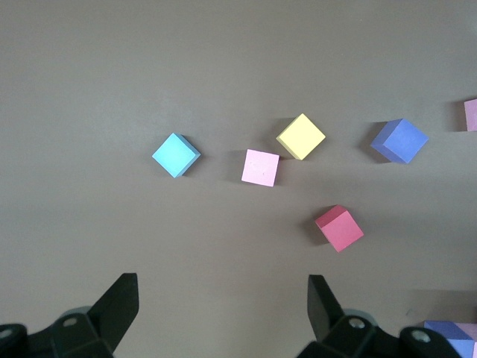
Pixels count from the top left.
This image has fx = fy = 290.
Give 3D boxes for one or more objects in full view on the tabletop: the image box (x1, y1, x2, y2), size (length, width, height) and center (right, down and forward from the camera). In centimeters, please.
- blue cube: [371, 119, 429, 163], [7.0, 7.0, 6.1], [30.0, -7.1, 55.3] cm
- pink cube: [315, 205, 364, 252], [6.9, 6.1, 6.1], [19.5, 9.3, 57.4] cm

